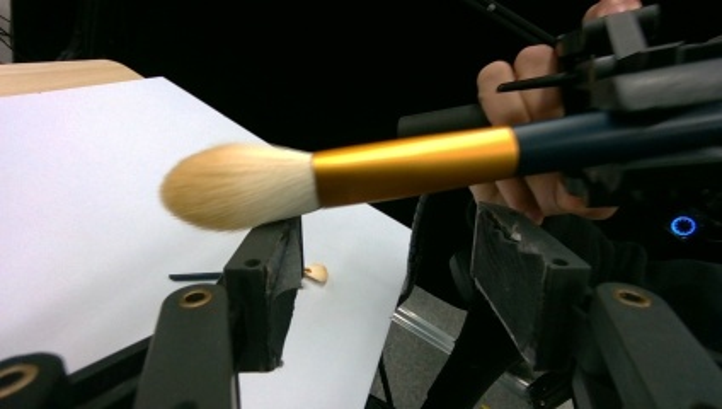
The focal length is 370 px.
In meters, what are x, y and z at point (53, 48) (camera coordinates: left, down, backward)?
(1.038, -0.527, -1.239)

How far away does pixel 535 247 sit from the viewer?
0.248 ft

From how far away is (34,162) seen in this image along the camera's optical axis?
359 mm

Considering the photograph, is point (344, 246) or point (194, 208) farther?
point (344, 246)

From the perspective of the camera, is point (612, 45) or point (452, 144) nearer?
point (452, 144)

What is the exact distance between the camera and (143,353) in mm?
64

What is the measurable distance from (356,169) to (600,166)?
5.8cm

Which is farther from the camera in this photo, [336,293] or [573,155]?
[336,293]

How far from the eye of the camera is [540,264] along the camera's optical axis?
0.072 meters

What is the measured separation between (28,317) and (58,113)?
0.281 metres

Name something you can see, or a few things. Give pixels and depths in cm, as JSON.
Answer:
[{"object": "makeup brush", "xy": [341, 174], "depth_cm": 8.8}]

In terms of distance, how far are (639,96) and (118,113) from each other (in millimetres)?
559

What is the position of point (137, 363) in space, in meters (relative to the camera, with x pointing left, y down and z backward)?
(0.038, 0.027, -0.063)

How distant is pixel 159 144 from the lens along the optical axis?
0.471 meters

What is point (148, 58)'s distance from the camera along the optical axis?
47.82 inches

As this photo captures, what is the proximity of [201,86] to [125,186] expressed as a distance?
36.26 inches

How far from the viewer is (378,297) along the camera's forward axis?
17.31 inches

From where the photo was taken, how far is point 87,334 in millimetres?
264
